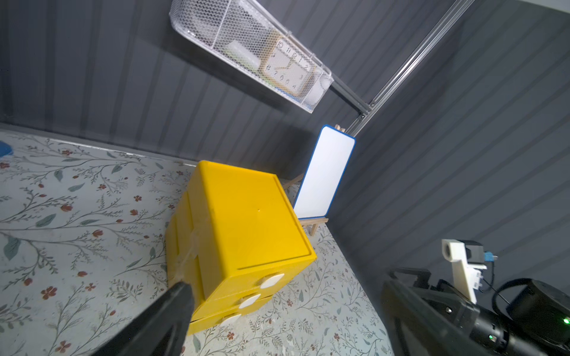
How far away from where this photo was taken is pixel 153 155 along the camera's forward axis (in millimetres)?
604

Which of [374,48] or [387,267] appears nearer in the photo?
[374,48]

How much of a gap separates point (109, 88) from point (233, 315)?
0.552 metres

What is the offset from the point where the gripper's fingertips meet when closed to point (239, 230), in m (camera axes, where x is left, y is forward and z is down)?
(0.068, 0.209, 0.024)

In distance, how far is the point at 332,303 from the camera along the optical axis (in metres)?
0.619

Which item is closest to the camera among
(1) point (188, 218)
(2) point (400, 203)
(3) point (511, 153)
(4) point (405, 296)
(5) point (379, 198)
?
(4) point (405, 296)

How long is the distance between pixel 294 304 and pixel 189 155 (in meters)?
0.548

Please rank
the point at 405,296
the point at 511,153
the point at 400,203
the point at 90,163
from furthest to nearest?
the point at 400,203 > the point at 511,153 > the point at 90,163 > the point at 405,296

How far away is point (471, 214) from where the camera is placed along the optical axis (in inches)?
24.35

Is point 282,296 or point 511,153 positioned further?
point 511,153

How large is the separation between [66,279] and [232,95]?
517 millimetres

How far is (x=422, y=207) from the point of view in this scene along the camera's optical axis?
71.0 centimetres

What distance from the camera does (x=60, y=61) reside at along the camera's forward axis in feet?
1.340

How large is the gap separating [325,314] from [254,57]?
0.661 metres

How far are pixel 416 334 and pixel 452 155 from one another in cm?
79.5

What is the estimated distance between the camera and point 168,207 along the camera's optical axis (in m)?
0.510

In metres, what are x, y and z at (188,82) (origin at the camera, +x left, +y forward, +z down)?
(0.254, 0.531, -0.238)

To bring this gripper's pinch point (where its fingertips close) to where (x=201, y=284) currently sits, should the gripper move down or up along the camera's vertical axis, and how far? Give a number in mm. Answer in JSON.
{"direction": "down", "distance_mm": 95}

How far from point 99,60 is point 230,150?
1.308 feet

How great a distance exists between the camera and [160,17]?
42.3 cm

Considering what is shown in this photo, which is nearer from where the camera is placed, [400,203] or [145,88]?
[145,88]

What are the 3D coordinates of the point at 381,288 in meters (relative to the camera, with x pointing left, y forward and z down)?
(-0.375, 0.776, 0.403)

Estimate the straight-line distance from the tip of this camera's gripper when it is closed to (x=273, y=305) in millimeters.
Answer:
477

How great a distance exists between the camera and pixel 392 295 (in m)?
0.087

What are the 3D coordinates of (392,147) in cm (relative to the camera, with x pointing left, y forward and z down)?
(-43.7, 80.8, -11.4)

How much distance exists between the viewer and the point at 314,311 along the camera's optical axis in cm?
56.1

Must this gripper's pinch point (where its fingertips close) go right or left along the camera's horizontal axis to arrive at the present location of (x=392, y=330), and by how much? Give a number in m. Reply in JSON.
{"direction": "right", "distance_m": 0.047}
